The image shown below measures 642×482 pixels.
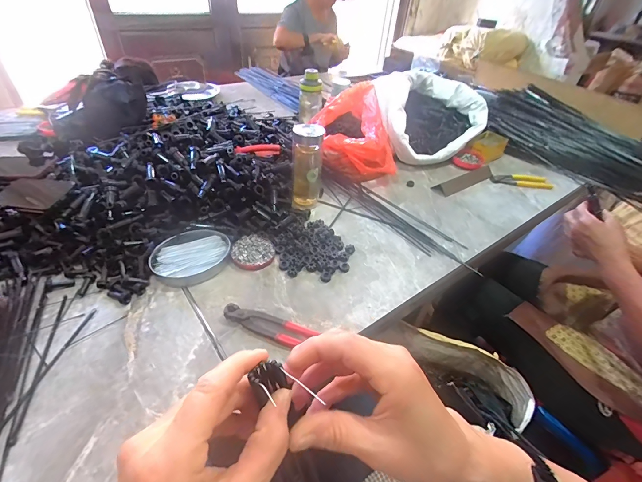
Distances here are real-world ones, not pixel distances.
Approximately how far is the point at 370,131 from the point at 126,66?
3.372 ft

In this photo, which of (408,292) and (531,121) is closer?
(408,292)

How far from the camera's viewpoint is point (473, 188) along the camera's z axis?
0.866 metres

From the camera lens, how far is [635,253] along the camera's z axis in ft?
2.313

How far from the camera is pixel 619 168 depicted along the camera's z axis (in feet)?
2.949

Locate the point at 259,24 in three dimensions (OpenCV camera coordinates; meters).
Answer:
(-0.348, -1.224, 1.852)

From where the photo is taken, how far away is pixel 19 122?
2.918 feet

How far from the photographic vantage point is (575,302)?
825mm

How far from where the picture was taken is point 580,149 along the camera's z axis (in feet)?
3.192

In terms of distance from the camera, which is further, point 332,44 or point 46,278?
point 332,44

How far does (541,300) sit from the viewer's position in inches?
34.19

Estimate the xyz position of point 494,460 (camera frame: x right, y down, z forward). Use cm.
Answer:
(12.4, 15.6, 23.1)

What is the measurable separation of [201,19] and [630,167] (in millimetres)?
2019

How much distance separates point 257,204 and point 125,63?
102.9 cm

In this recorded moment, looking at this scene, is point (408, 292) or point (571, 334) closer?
point (408, 292)

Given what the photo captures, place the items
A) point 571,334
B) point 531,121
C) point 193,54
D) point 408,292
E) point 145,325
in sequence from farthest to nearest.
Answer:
point 193,54 → point 531,121 → point 571,334 → point 408,292 → point 145,325

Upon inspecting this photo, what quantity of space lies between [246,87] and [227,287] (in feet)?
3.231

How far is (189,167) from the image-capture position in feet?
2.137

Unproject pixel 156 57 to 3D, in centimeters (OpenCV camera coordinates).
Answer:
(-94.0, -104.7, 186.4)

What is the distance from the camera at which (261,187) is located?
0.689m

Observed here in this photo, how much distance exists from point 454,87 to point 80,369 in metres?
1.142

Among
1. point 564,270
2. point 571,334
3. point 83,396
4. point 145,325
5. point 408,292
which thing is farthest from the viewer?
point 564,270

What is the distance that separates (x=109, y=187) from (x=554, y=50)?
270.6 centimetres
